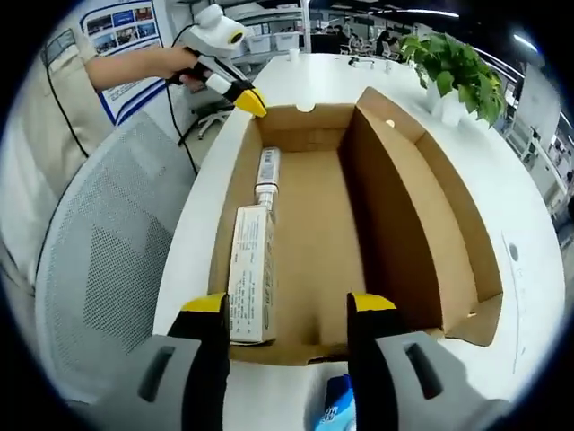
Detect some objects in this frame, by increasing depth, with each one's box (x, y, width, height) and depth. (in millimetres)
1. white rectangular carton: [228, 206, 47, 138], 131 mm
2. brown cardboard box: [209, 88, 293, 277], 211 mm
3. white bottle: [255, 147, 26, 77], 231 mm
4. white paper cup: [289, 48, 11, 14], 863 mm

